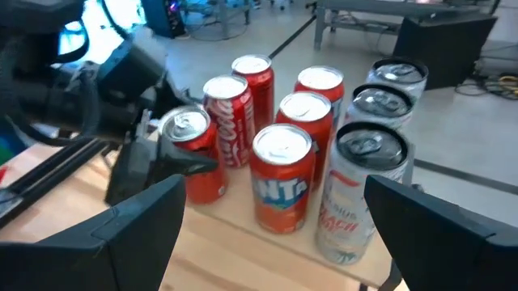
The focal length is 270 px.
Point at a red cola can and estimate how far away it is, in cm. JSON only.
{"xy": [229, 104], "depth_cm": 31.9}
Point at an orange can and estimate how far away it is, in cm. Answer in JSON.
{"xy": [304, 108], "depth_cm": 29.4}
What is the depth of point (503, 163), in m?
1.59
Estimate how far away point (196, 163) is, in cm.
26.4
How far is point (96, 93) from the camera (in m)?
0.23
